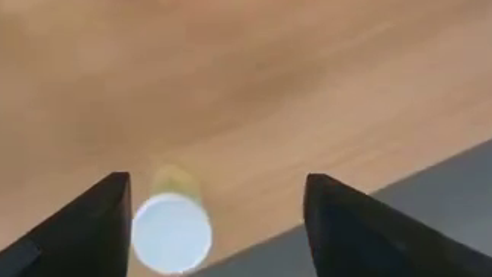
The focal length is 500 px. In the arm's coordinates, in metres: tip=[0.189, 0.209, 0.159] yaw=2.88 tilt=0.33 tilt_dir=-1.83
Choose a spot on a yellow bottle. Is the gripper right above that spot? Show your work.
Yellow bottle: at (171, 229)
Where the gripper would land: (199, 146)
Gap right in the image: about -0.012 m
Gap up in the image: about -0.022 m
Image right, in the arm's axes = (cos(yaw), sin(yaw)) = (cos(2.88), sin(2.88)) = (-0.966, 0.259)
Image up, in the arm's axes = (-sin(yaw), cos(yaw)) = (-0.259, -0.966)
Move = gap right * image right + gap up * image up = -0.012 * (-0.966, 0.259) + (-0.022) * (-0.259, -0.966) = (0.017, 0.018) m
New position = tip + move = (0.189, 0.209) + (0.017, 0.018) = (0.206, 0.227) m
Length of the move = sqrt(0.017^2 + 0.018^2) = 0.025 m
Lined up (within 0.02 m)? 0.025 >= 0.02, so no
